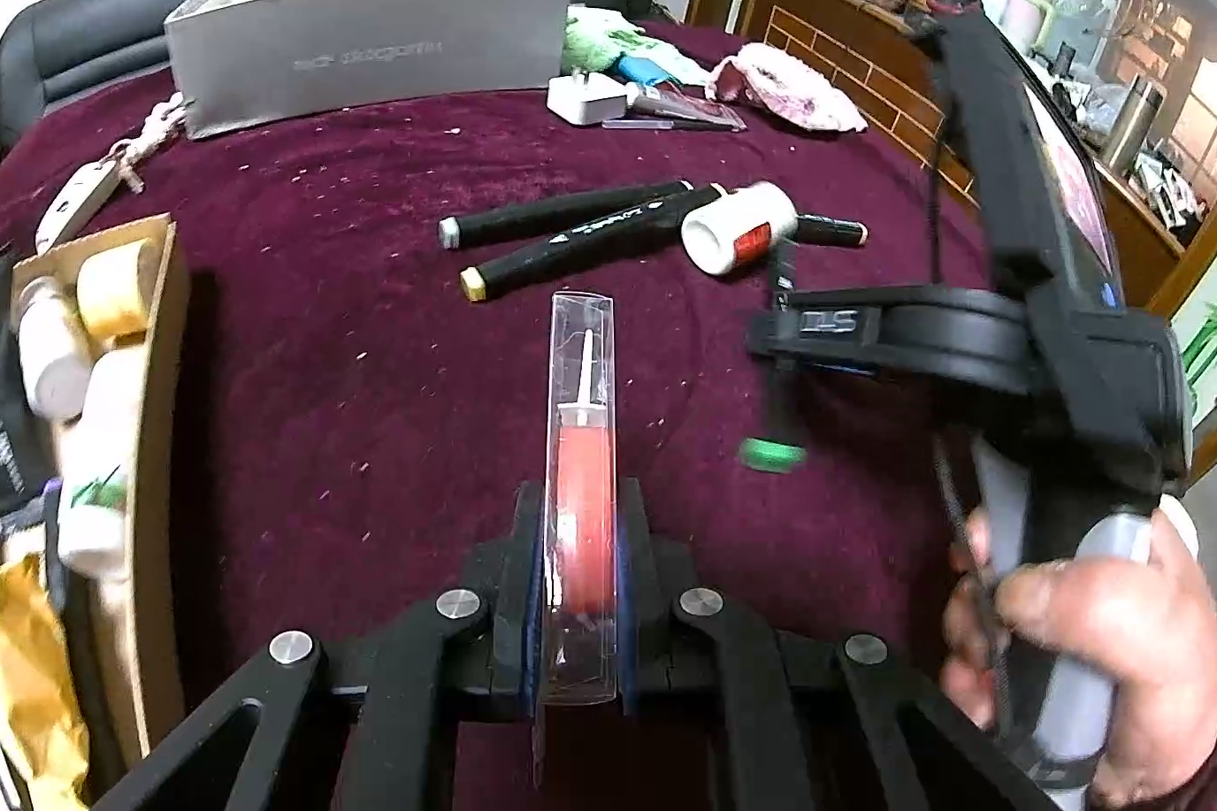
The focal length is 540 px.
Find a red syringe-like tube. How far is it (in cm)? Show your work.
Location: (584, 471)
Endpoints: (544, 497), (616, 500)
Apparent size = sqrt((616 - 544)^2 + (500 - 497)^2) = 72 px
Actual size: about 1.4 cm
Distance from the camera = focal length * actual size / apparent size = 540 * 1.4 / 72 = 10.5 cm
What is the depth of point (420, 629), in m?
0.07
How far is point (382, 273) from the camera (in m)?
0.24
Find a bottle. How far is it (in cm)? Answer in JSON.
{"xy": [738, 228], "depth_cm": 24.8}
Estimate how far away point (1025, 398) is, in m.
0.09
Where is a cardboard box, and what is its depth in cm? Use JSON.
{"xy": [135, 435], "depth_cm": 12.8}
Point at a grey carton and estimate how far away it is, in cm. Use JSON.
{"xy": [370, 43], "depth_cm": 30.0}
